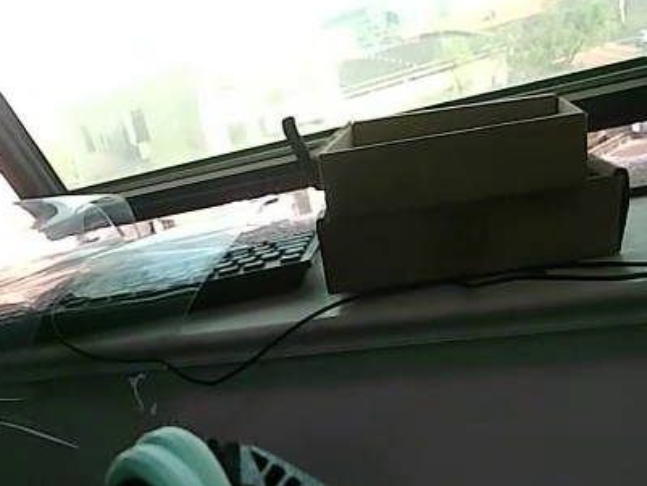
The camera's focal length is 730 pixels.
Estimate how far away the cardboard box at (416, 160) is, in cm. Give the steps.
True size ~ 14.6 cm
Edges: (319, 174), (586, 136)
Size in pixels = sqrt((586 - 319)**2 + (174 - 136)**2) = 270 px
Depth = focal length * true size / size in pixels = 730 * 14.6 / 270 = 39.5 cm
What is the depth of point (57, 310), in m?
0.549
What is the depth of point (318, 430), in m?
0.512
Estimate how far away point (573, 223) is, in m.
0.421
